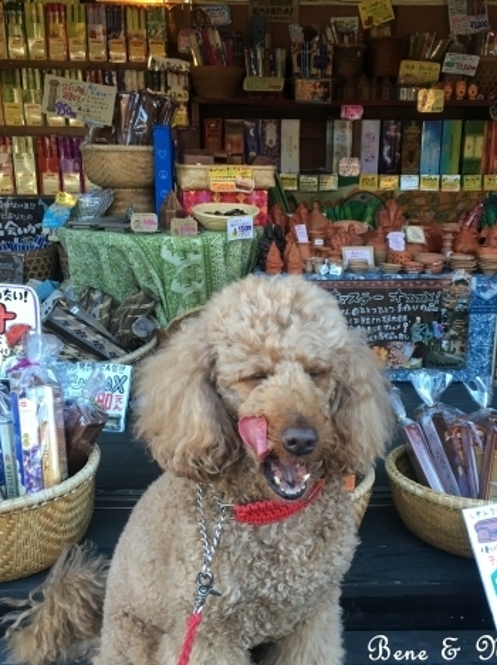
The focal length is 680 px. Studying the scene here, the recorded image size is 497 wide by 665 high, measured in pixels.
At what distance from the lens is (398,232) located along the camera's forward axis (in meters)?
3.62

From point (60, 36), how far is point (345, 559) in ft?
16.6

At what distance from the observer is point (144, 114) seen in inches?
141

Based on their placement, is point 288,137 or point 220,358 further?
point 288,137

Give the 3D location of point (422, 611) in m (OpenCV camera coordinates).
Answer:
(0.52, 0.84, 2.00)

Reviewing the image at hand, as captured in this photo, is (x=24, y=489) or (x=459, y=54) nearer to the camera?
(x=24, y=489)

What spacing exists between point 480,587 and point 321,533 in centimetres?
81

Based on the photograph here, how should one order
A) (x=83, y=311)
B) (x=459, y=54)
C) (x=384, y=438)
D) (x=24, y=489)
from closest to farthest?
(x=384, y=438) → (x=24, y=489) → (x=83, y=311) → (x=459, y=54)

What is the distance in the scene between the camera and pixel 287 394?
48.7 inches

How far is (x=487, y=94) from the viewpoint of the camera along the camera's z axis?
546 cm

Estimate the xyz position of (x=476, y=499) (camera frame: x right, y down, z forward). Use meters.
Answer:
(0.68, 0.50, 2.01)

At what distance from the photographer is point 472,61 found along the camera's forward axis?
5.34m

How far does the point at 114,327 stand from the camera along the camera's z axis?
340 cm

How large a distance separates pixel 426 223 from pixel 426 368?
0.89 metres

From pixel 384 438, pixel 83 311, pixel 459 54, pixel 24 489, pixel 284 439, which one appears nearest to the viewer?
pixel 284 439

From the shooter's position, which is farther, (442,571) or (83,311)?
(83,311)

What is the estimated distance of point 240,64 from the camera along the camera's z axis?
5.45 meters

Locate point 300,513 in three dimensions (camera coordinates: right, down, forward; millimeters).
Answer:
(109, 382, 1423)

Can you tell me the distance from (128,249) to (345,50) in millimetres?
2912

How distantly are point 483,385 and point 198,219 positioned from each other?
1736 mm

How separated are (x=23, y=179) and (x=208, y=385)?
479cm

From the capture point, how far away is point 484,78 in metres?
5.43

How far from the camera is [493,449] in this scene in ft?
6.90
